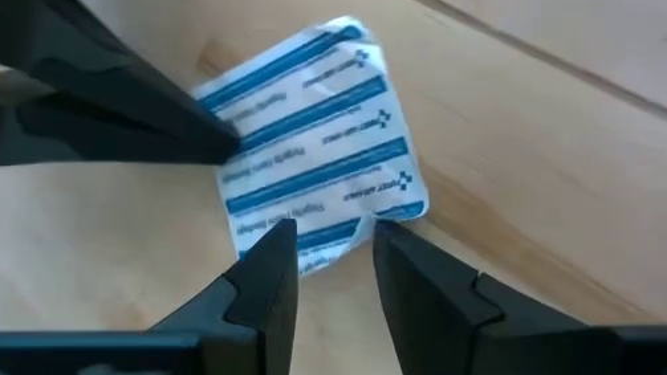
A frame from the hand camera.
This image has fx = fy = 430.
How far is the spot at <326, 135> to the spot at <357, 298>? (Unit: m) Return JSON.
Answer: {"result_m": 0.043}
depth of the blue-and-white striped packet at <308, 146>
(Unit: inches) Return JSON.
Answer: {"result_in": 4.6}
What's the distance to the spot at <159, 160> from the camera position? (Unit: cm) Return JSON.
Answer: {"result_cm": 11.4}
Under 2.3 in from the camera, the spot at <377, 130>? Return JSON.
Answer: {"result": false}
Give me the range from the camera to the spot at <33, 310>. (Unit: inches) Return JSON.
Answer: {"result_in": 7.0}
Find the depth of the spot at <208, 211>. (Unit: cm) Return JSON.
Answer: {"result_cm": 13.2}
